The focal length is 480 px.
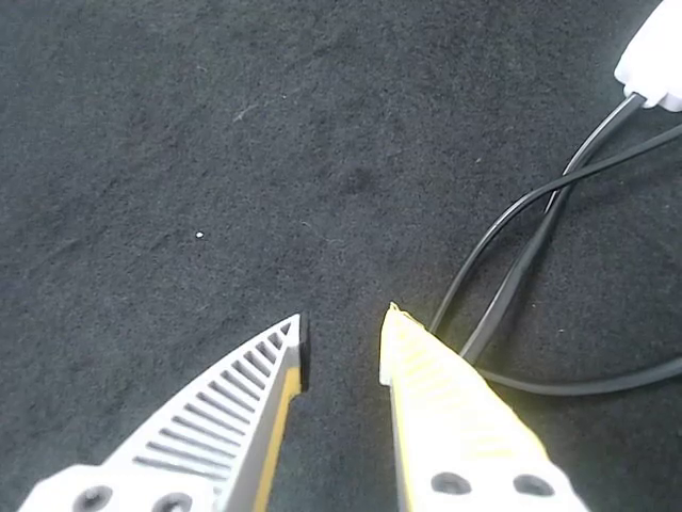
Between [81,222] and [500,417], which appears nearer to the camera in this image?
[500,417]

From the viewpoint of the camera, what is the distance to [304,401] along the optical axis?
0.504ft

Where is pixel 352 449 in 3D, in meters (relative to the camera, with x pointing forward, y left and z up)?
(0.148, -0.007, -0.060)

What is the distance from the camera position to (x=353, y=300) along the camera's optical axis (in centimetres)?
16.2

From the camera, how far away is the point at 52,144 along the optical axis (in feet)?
0.639

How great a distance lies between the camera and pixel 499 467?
0.076m

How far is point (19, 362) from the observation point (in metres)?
0.168

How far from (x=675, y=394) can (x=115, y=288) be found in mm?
183

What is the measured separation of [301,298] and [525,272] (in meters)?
0.075

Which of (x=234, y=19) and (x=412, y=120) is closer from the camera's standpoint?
(x=412, y=120)

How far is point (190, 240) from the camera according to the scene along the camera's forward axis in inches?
6.90

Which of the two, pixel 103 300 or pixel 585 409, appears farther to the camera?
pixel 103 300

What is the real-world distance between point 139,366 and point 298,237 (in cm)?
6.9

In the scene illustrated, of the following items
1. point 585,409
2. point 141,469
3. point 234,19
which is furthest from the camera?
point 234,19

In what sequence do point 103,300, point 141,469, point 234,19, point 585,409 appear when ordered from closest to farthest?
point 141,469 < point 585,409 < point 103,300 < point 234,19

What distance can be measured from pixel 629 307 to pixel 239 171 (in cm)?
14.0

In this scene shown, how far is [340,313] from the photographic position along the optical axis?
161 millimetres

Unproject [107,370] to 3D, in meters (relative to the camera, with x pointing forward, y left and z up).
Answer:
(0.164, 0.075, -0.040)

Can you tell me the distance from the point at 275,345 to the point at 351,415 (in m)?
0.047

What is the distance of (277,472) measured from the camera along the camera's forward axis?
148 millimetres

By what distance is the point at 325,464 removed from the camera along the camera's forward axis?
14.7 centimetres

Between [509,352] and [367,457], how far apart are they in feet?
0.179

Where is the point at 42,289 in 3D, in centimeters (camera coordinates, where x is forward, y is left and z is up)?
(17.5, 10.4, -1.4)
